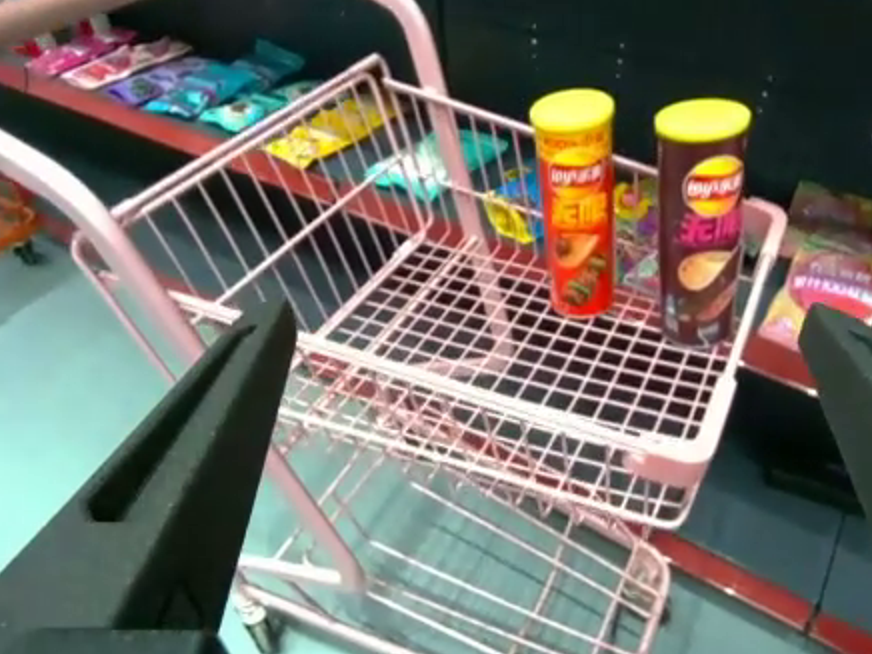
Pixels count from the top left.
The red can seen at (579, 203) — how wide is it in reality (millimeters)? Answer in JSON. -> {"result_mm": 62}
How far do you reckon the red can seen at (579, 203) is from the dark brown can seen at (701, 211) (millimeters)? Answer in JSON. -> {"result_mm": 109}
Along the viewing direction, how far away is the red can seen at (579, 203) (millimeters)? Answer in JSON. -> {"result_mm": 570}
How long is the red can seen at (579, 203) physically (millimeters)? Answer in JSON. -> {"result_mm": 210}
